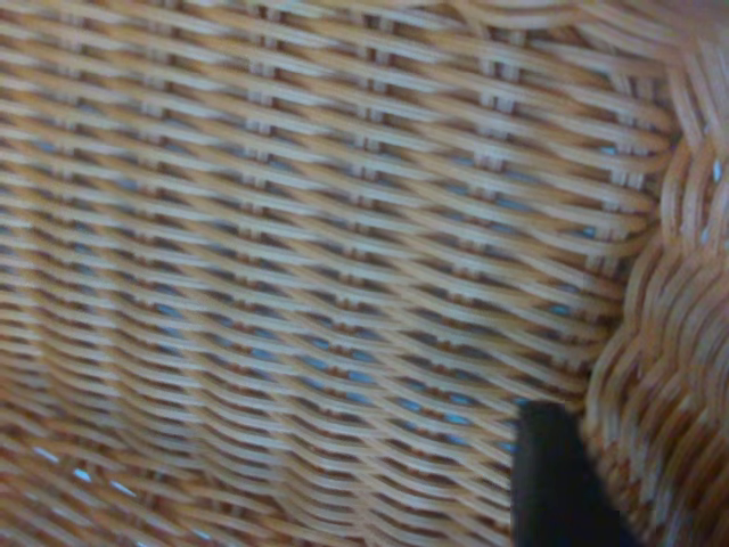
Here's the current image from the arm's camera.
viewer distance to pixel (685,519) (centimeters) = 12.0
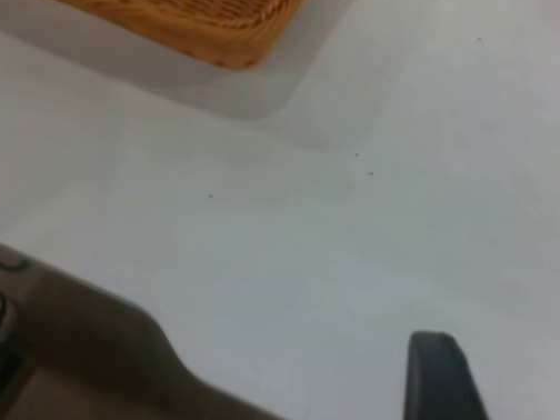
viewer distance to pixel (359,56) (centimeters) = 49.8
